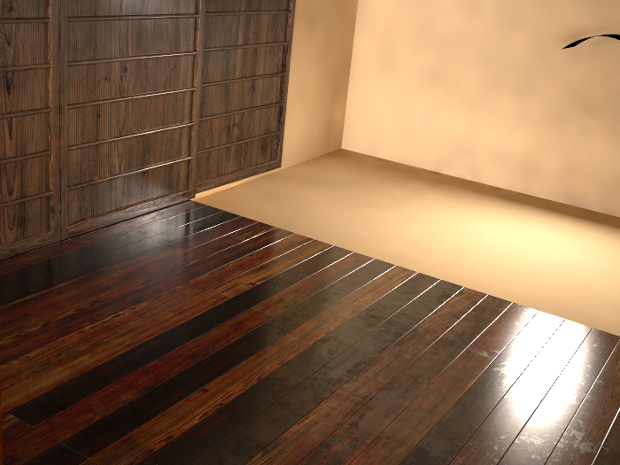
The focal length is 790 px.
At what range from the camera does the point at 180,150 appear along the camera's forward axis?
168 inches

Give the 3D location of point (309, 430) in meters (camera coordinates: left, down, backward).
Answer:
(0.00, 0.61, -2.45)

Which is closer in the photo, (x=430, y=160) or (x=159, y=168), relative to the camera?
(x=159, y=168)

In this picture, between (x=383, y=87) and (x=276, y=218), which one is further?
(x=383, y=87)

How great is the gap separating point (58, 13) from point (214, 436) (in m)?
1.97

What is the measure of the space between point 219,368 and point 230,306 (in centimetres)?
49

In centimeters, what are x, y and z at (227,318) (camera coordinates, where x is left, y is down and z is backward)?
(33, 34, -311)

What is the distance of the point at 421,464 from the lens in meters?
2.35

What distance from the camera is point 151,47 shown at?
3.86 meters

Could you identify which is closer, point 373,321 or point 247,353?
point 247,353

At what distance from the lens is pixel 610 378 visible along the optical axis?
295cm

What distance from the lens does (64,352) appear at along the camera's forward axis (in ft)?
9.00

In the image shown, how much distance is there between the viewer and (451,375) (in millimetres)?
2858

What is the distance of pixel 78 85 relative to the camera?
3536mm

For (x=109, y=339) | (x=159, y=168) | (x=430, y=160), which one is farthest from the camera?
(x=430, y=160)

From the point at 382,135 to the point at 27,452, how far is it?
398 centimetres

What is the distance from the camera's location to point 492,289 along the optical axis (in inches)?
148

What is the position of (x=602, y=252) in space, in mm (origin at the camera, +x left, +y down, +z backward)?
(-1625, 113, -4350)

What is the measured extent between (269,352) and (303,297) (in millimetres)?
518

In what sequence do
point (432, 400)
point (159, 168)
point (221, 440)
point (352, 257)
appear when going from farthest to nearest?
point (159, 168) > point (352, 257) > point (432, 400) > point (221, 440)

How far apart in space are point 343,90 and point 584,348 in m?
3.10

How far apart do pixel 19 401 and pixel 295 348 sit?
0.98 meters

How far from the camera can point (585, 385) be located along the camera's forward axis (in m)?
2.88
